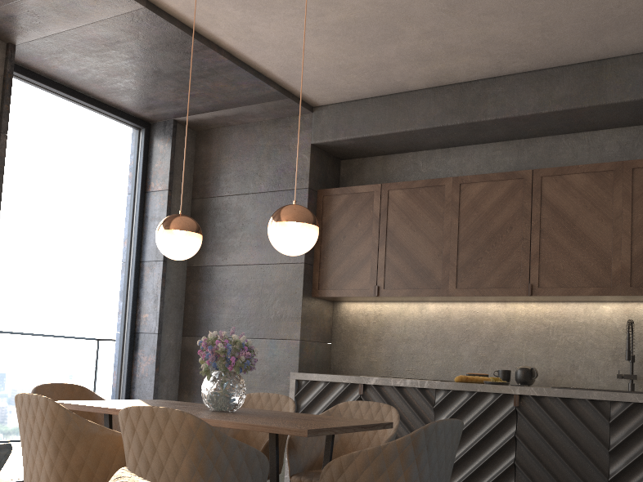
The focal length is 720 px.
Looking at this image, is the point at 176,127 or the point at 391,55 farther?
the point at 176,127

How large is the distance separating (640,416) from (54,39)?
14.1ft

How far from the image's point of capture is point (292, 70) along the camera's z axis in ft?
16.9

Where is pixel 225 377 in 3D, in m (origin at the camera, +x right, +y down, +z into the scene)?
(-0.45, 0.64, 3.33)

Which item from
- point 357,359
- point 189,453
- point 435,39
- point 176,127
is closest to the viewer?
point 189,453

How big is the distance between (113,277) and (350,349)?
6.62ft

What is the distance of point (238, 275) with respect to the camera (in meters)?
5.93

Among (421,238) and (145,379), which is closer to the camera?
(421,238)

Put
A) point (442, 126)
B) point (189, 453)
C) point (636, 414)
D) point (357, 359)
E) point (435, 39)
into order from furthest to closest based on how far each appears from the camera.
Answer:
1. point (357, 359)
2. point (442, 126)
3. point (435, 39)
4. point (636, 414)
5. point (189, 453)

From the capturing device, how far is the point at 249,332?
18.9 feet

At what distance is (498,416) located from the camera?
4.58m

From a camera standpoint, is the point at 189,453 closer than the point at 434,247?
Yes

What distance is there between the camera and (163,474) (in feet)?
8.17

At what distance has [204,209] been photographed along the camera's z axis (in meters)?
6.24

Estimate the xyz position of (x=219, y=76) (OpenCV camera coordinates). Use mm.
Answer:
(-719, -1155, 5196)

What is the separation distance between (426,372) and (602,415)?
150cm

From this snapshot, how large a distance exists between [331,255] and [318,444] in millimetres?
2134

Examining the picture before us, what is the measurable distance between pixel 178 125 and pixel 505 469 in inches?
151

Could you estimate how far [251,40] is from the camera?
4725 mm

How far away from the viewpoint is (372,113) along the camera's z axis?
5547 millimetres

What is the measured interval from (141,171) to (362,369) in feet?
8.16

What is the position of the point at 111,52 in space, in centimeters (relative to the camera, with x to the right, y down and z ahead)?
(-139, -125, 489)

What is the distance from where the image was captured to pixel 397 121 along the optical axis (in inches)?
214
